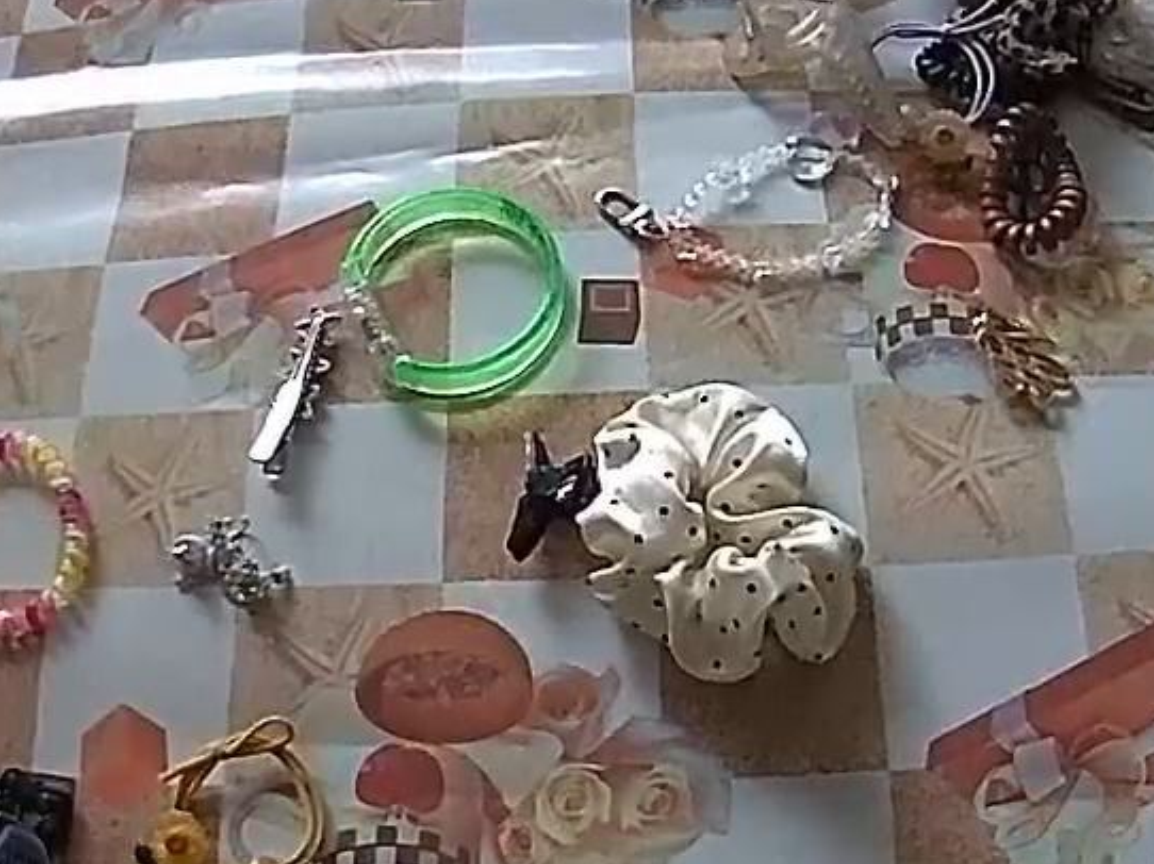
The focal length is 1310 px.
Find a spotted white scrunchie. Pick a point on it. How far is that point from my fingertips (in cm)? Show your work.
Where the fingertips would meet: at (610, 812), depth: about 12.9 cm
Spotted white scrunchie: at (712, 541), depth: about 37.8 cm
Forward = object depth - fingertip depth = 37.8 - 12.9 = 24.9 cm
Right of the fingertips: about 3.1 cm
Down from the fingertips: about -1.0 cm
Distance = sqrt(forward^2 + right^2 + down^2) = sqrt(24.9^2 + 3.1^2 + (-1.0)^2) = 25.1 cm
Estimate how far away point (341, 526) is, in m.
0.411
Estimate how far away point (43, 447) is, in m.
0.418
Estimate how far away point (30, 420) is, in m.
0.435
